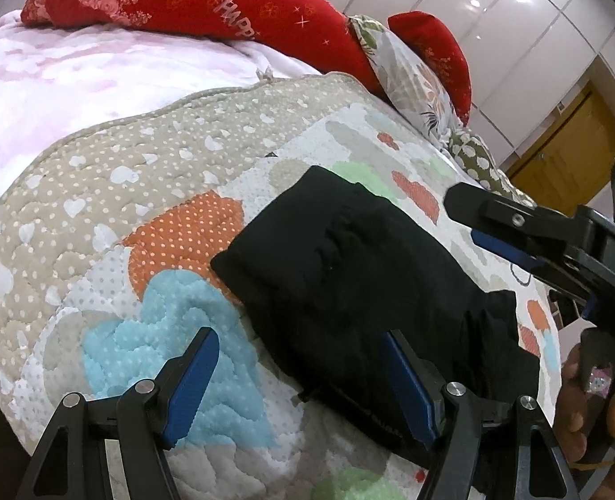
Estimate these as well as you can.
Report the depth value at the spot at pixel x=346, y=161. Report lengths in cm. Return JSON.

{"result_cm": 31.0}

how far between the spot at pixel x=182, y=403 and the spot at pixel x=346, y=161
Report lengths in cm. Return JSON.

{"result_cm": 29.8}

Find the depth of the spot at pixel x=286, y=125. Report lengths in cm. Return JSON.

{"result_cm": 29.1}

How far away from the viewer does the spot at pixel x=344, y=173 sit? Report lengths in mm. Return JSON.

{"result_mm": 289}

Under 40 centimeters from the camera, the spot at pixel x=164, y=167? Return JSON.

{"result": true}

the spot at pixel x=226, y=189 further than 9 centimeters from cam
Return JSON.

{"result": true}

